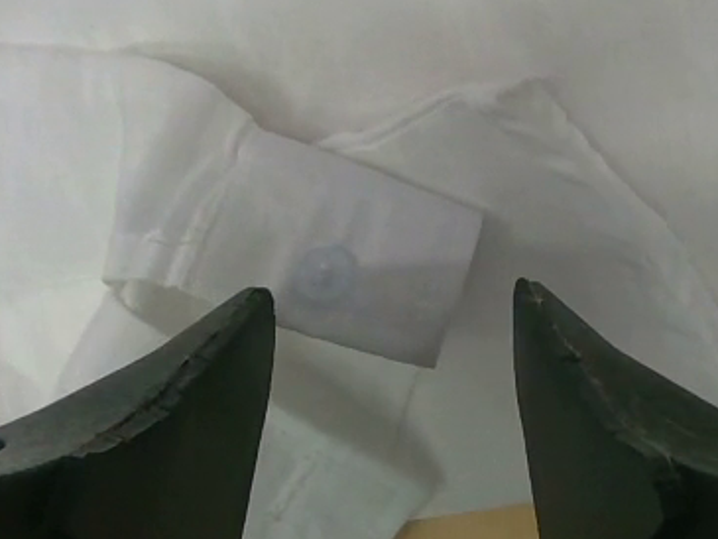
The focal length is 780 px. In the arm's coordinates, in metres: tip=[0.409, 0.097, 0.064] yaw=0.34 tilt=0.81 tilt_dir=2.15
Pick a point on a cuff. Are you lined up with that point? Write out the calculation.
Cuff: at (357, 260)
Going straight down, the gripper lands at: (416, 284)
Error right in the picture ≈ -0.012 m
Error up in the picture ≈ 0.004 m
Picture right, in the arm's axes = (cos(yaw), sin(yaw)) = (cos(0.34), sin(0.34)) = (0.943, 0.333)
Picture up, in the arm's axes = (-sin(yaw), cos(yaw)) = (-0.333, 0.943)
Move = error right × picture right + error up × picture up = -0.012 × (0.943, 0.333) + 0.004 × (-0.333, 0.943) = (-0.013, 0.000) m
Goal = tip + move = (0.409, 0.097) + (-0.013, 0.000) = (0.396, 0.097) m
Length of the move = √((-0.013)² + 0.000²) = 0.013 m
Lined up (within 0.02 m)? 0.013 < 0.02, so yes
